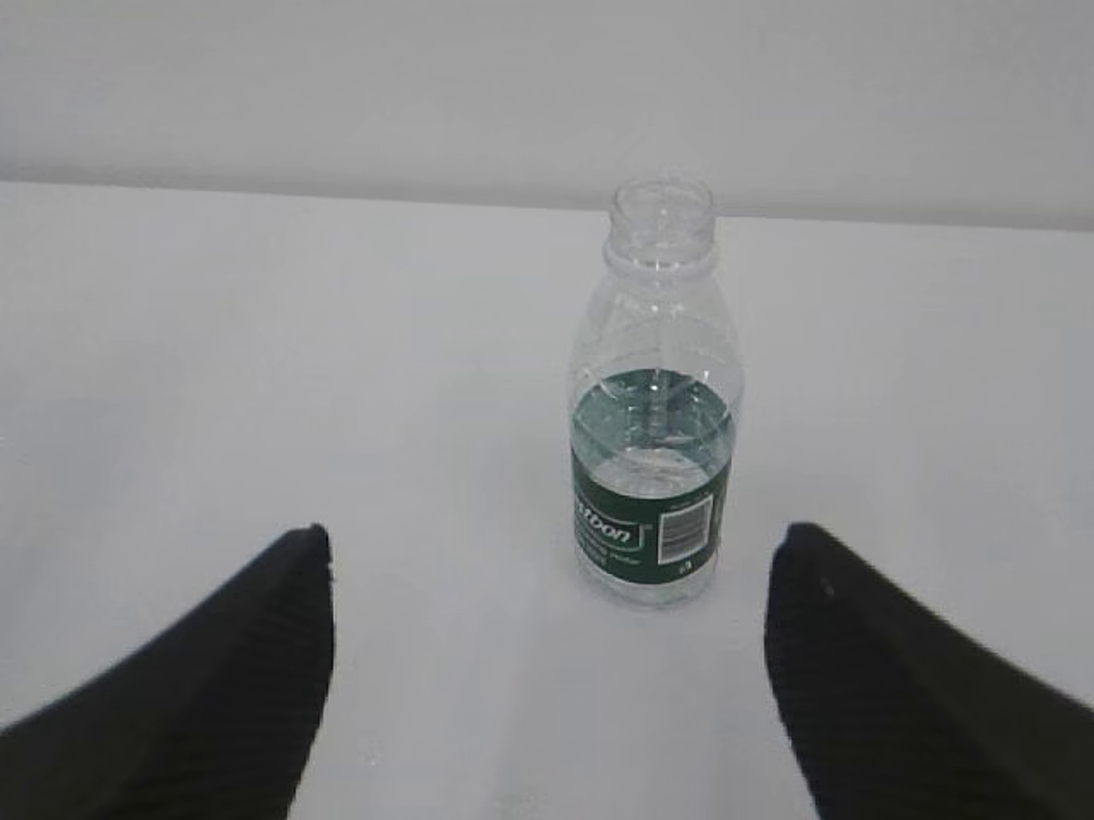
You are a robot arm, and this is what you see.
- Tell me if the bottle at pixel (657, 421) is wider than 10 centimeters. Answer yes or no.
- No.
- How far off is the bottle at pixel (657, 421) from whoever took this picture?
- Around 263 millimeters.
